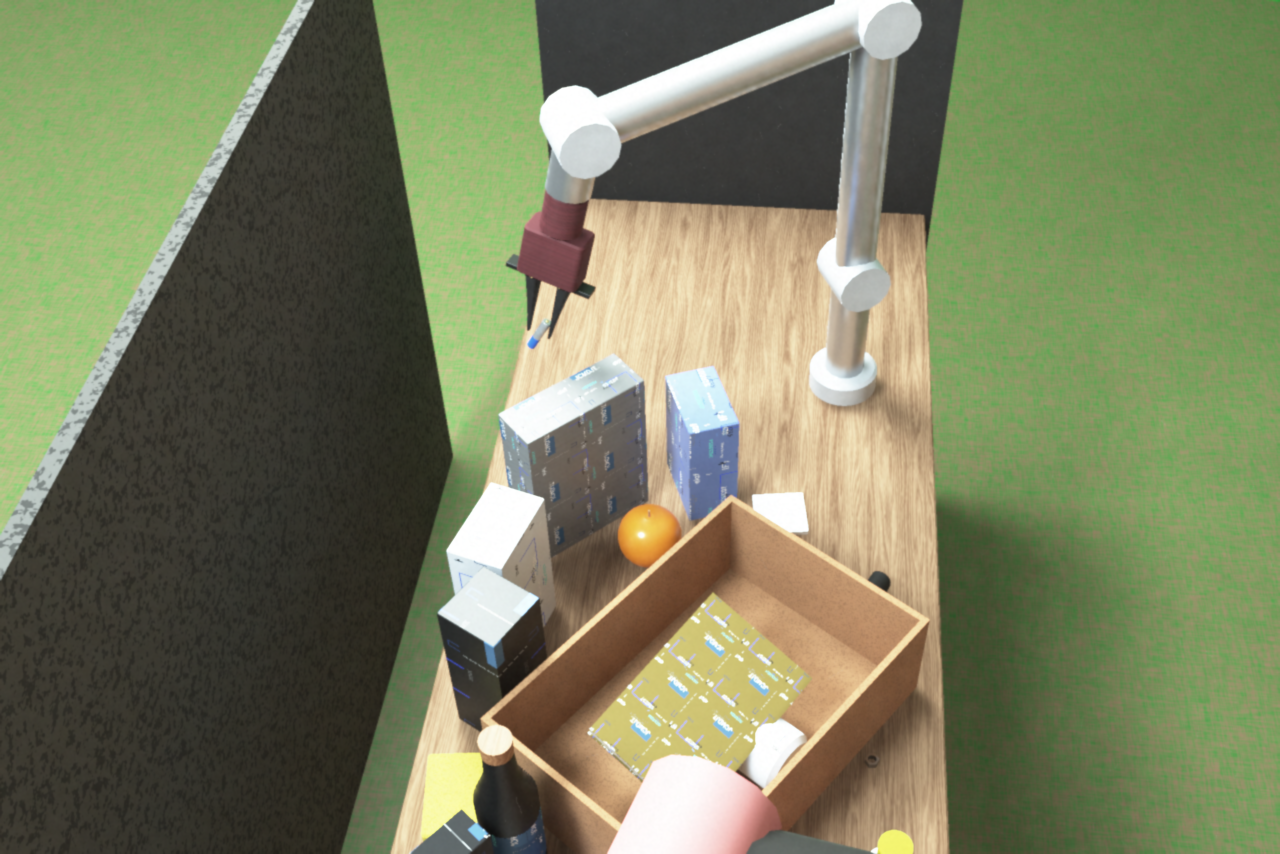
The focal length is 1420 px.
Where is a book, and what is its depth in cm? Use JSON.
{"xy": [701, 695], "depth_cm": 142.2}
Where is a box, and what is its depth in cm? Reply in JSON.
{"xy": [701, 440], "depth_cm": 160.5}
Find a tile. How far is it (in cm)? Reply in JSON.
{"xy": [783, 510], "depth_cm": 169.9}
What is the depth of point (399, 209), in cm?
217.4
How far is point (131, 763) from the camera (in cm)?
137.1
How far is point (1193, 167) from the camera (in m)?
3.196
